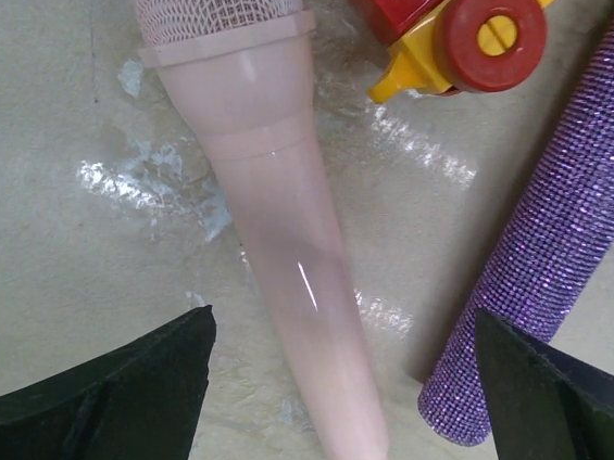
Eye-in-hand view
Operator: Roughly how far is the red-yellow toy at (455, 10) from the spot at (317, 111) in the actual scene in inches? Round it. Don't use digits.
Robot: three inches
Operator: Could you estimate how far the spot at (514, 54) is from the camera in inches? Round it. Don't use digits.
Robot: four inches
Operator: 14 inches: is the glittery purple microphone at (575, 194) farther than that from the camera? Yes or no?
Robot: no
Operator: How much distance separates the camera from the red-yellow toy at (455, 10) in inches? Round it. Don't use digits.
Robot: four inches
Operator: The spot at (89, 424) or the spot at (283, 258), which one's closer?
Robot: the spot at (89, 424)
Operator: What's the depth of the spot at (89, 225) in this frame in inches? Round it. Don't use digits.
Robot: seven inches
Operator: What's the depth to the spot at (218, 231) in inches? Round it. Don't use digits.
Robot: seven inches
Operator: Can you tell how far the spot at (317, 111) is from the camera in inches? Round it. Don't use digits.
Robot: seven inches
